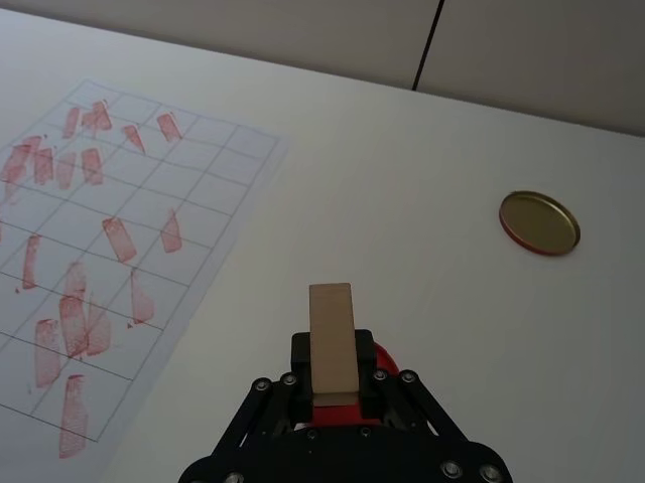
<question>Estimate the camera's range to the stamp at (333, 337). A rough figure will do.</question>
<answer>6 inches</answer>
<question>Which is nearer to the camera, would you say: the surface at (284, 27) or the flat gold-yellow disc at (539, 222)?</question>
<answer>the flat gold-yellow disc at (539, 222)</answer>
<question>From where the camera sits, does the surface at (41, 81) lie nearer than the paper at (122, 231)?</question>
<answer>no</answer>
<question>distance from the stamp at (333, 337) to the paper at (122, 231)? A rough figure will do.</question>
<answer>8 inches</answer>
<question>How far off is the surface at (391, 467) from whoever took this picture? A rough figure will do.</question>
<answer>4 inches</answer>
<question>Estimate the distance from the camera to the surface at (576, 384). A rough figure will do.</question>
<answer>10 inches</answer>
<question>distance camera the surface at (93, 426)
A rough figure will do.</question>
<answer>8 inches</answer>
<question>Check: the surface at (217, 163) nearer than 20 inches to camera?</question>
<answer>yes</answer>
